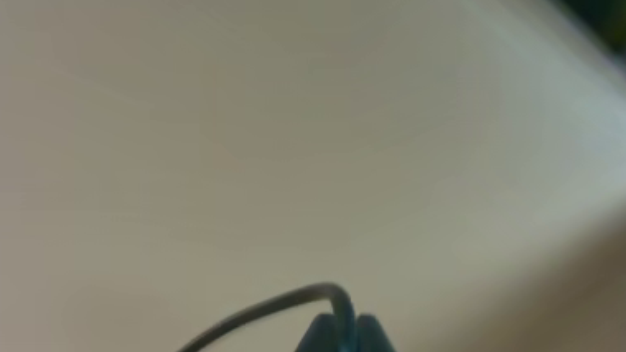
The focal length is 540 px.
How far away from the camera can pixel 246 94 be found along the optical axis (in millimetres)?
508

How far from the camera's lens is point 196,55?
47.4cm

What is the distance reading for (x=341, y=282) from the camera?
2.233 feet

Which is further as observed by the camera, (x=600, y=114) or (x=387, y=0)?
(x=600, y=114)

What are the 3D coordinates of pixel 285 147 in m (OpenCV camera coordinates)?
(-0.027, -0.030, 0.551)

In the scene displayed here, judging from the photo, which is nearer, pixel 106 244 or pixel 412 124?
pixel 106 244

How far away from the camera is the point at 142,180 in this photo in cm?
51.6

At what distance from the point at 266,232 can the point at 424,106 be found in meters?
0.224

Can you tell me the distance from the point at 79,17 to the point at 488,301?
682mm

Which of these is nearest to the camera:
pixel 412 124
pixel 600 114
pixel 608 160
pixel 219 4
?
pixel 219 4

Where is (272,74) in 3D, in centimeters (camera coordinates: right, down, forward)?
(-3.8, -9.6, 50.7)

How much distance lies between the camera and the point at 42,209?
1.628 ft

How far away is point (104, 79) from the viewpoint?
45.9 centimetres

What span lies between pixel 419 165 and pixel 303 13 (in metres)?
0.237

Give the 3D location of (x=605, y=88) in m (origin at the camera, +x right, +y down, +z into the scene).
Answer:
(0.390, -0.117, 0.679)

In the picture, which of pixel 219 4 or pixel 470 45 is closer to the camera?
pixel 219 4

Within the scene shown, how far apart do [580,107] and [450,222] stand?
0.231 meters

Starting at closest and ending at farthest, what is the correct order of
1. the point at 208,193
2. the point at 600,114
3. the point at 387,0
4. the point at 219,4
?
the point at 219,4
the point at 387,0
the point at 208,193
the point at 600,114

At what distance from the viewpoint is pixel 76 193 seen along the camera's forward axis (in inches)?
19.69

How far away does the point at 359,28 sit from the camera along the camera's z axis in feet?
1.686

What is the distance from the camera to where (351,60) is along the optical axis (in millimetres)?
528

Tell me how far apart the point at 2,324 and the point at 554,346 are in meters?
0.850

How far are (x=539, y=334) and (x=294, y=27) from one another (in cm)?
73.2
